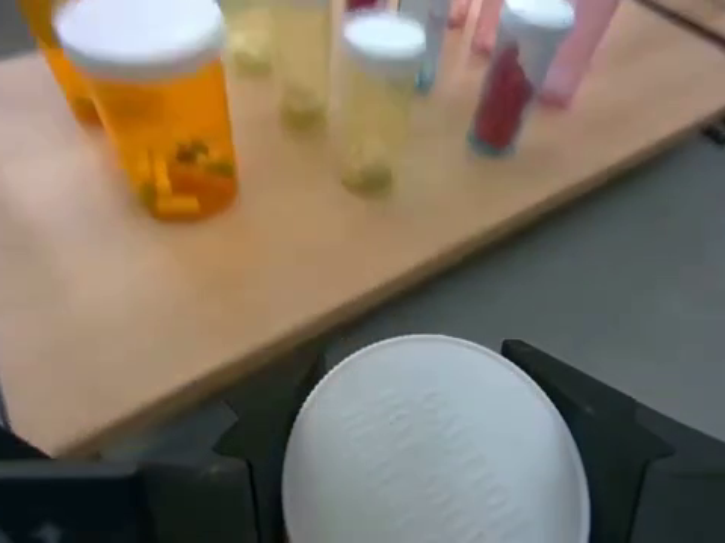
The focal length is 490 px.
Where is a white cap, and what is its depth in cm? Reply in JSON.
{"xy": [384, 36], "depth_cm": 21.2}
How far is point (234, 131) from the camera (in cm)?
25.8
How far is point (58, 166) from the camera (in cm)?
23.0
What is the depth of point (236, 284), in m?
0.202
